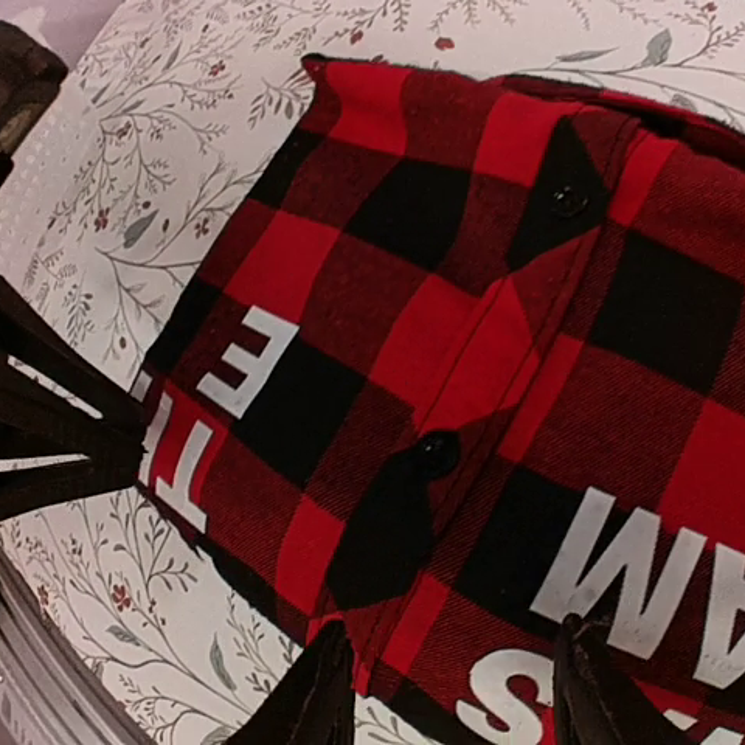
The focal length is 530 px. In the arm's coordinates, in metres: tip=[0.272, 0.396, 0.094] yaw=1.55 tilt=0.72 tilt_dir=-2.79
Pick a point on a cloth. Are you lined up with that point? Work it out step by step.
Cloth: at (526, 349)
Where the gripper would land if lowered straight down: (493, 602)
Error right in the image ≈ 0.010 m
Error up in the image ≈ 0.067 m
Image right, in the arm's axes = (cos(yaw), sin(yaw)) = (cos(1.55), sin(1.55)) = (0.021, 1.000)
Image up, in the arm's axes = (-sin(yaw), cos(yaw)) = (-1.000, 0.021)
Move = error right × image right + error up × image up = 0.010 × (0.021, 1.000) + 0.067 × (-1.000, 0.021) = (-0.067, 0.011) m
Goal = tip + move = (0.272, 0.396) + (-0.067, 0.011) = (0.205, 0.407) m
Length of the move = √((-0.067)² + 0.011²) = 0.068 m
Lined up (within 0.02 m)? 0.068 ≥ 0.02, so no
